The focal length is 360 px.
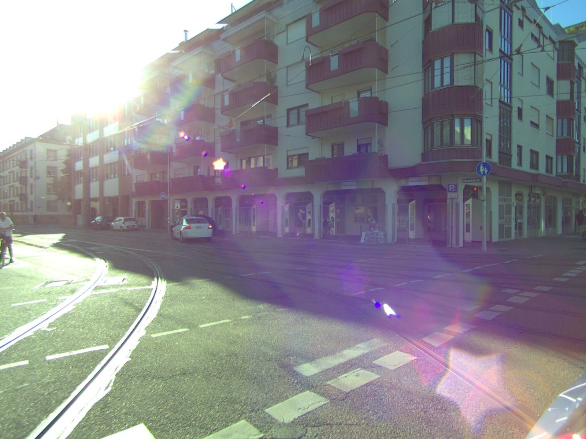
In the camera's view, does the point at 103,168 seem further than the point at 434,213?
Yes

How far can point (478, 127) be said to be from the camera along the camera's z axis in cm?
1740

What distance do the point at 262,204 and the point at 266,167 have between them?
8.41 m

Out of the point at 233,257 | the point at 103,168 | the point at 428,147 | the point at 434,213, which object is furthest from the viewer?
the point at 103,168

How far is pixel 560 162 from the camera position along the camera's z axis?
99.4ft

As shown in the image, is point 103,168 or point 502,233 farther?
point 103,168

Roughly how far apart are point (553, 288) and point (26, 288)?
36.7 feet

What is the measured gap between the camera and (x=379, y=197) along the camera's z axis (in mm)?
24590

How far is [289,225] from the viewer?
98.1ft

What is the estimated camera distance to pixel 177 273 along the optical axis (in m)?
9.37

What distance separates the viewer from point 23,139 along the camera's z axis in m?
70.7

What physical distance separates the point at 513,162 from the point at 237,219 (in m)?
21.9

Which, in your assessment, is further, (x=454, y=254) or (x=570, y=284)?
(x=454, y=254)

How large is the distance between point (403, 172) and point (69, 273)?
1530 centimetres

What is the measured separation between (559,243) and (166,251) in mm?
18428

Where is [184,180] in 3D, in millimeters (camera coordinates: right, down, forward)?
(-9292, -3176, 30609)

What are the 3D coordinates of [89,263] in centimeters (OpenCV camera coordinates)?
(-676, 140, 1180)

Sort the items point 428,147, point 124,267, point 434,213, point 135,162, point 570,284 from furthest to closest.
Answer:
point 135,162
point 434,213
point 428,147
point 124,267
point 570,284

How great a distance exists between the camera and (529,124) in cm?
2382

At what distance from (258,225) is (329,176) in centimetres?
1301

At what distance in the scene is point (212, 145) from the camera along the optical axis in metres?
29.8

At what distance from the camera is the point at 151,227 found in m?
41.0

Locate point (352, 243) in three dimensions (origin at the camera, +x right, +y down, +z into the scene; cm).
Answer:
(315, 125, 1968)
